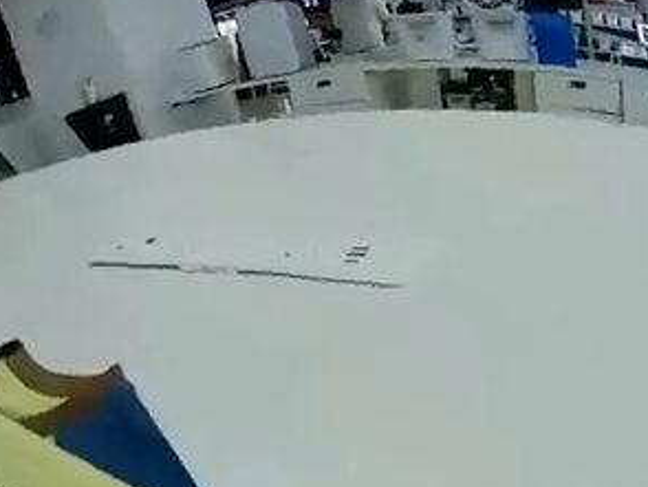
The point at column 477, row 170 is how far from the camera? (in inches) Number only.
18.9
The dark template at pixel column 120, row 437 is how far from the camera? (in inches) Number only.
7.2
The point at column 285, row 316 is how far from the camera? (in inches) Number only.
10.7
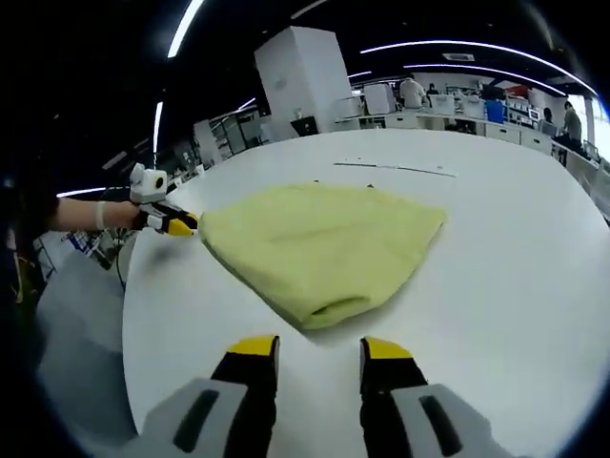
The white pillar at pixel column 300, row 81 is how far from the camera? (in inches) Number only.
84.3
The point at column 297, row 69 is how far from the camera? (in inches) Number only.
79.4
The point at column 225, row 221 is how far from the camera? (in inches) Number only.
13.0
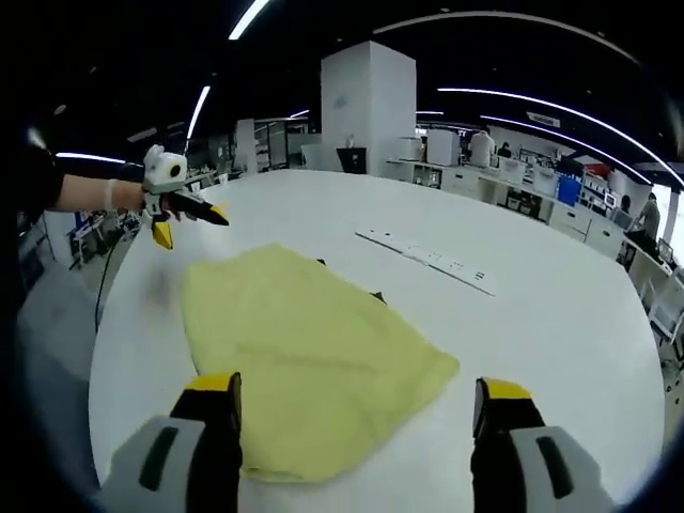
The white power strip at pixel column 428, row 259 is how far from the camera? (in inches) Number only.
14.5
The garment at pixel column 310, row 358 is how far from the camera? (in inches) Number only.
7.7
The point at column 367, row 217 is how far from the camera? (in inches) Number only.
21.5
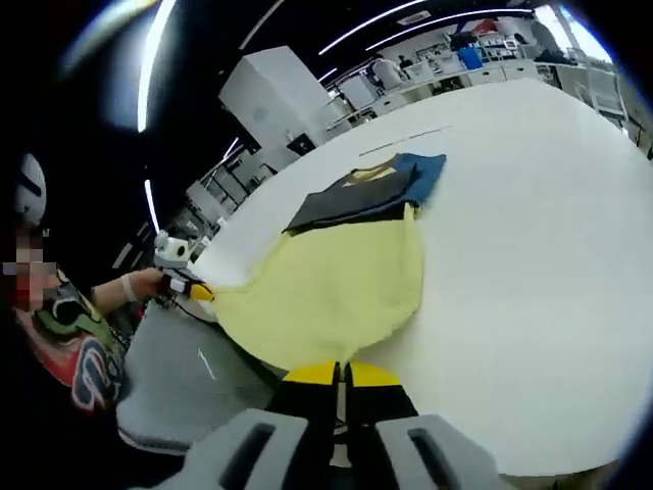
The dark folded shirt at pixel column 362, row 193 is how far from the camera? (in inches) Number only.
14.4
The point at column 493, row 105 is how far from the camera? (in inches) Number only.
13.8
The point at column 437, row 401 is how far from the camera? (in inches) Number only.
4.3
